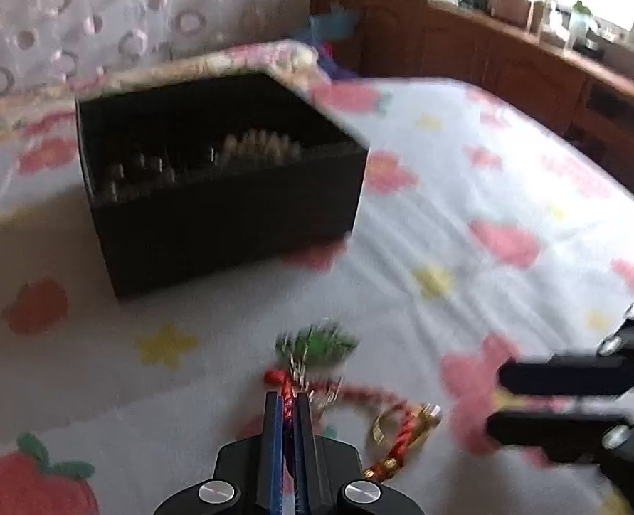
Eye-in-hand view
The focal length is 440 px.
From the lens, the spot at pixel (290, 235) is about 21.3cm away.
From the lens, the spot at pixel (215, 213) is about 18.2cm away.
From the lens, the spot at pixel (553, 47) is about 120.2cm away.
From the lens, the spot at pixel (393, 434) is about 15.4cm away.
